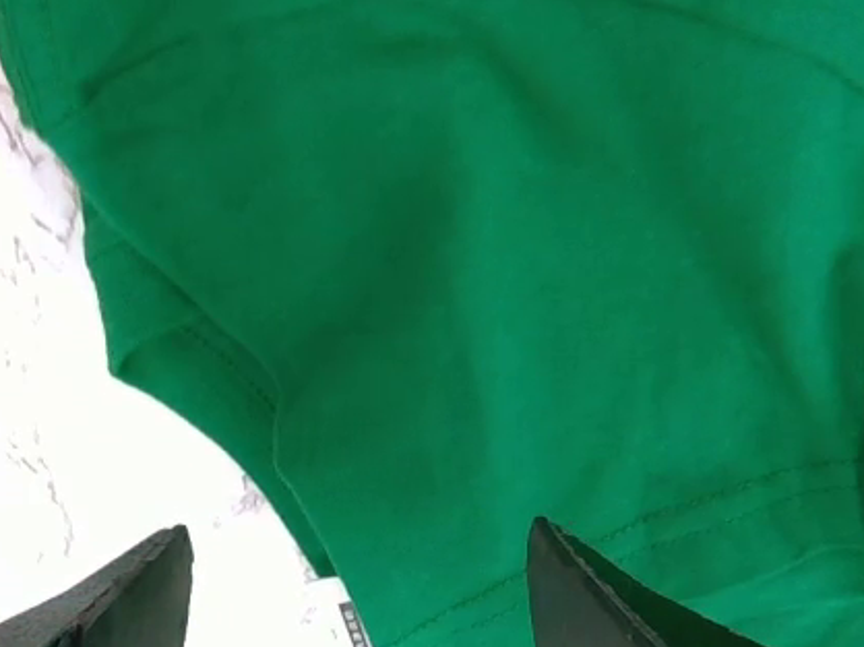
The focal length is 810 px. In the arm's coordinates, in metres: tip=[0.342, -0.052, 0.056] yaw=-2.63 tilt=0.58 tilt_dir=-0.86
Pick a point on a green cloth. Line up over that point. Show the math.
Green cloth: pixel (623, 244)
Where the gripper would land: (377, 480)
Gap right in the picture: about 0.049 m
Gap up in the picture: about 0.051 m
Picture right, in the arm's axes = (cos(yaw), sin(yaw)) = (cos(-2.63), sin(-2.63)) = (-0.872, -0.490)
Picture up, in the arm's axes = (-sin(yaw), cos(yaw)) = (0.490, -0.872)
Move = gap right * picture right + gap up * picture up = 0.049 * (-0.872, -0.490) + 0.051 * (0.490, -0.872) = (-0.018, -0.068) m
New position = tip + move = (0.342, -0.052) + (-0.018, -0.068) = (0.324, -0.120) m
Length of the move = sqrt((-0.018)^2 + (-0.068)^2) = 0.070 m
Lined up already (within 0.02 m)? 0.070 >= 0.02, so no
